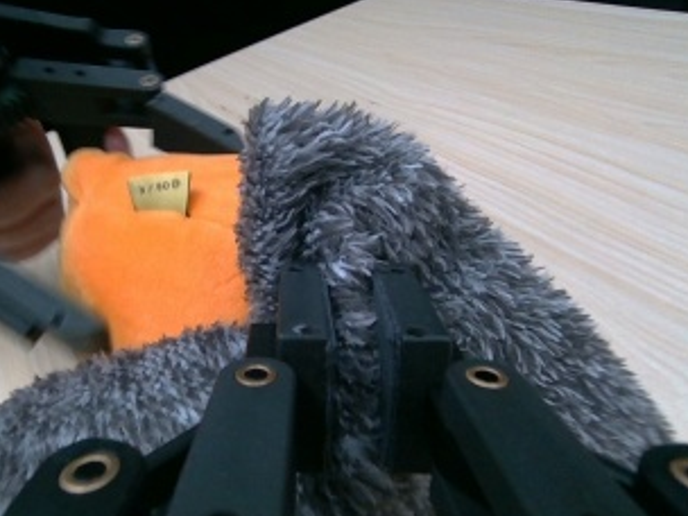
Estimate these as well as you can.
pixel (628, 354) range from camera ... 202 mm.
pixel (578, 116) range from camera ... 338 mm.
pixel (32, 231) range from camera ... 178 mm.
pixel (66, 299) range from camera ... 124 mm.
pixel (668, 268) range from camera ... 233 mm.
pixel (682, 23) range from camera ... 425 mm.
